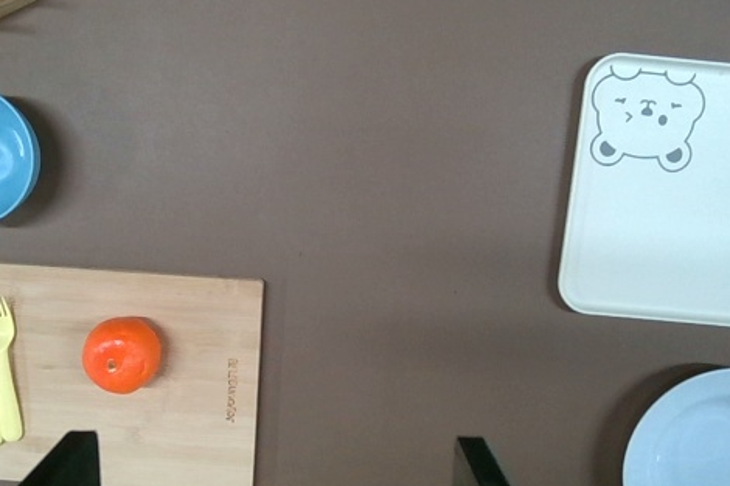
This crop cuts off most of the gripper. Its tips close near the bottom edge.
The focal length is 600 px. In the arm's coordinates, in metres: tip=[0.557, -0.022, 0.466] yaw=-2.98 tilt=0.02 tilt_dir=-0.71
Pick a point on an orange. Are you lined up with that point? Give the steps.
Orange: at (121, 348)
Going straight down, the gripper lands at: (311, 269)
Offset right in the picture ≈ -0.182 m
Offset up in the picture ≈ -0.066 m
Picture right, in the arm's axes = (cos(yaw), sin(yaw)) = (cos(-2.98), sin(-2.98)) = (-0.987, -0.161)
Picture up, in the arm's axes = (-sin(yaw), cos(yaw)) = (0.161, -0.987)
Move = offset right × picture right + offset up × picture up = -0.182 × (-0.987, -0.161) + (-0.066) × (0.161, -0.987) = (0.169, 0.094) m
Target = tip + move = (0.557, -0.022) + (0.169, 0.094) = (0.726, 0.072) m
Distance to move = √(0.169² + 0.094²) = 0.193 m
Lined up (within 0.02 m)? 0.193 ≥ 0.02, so no
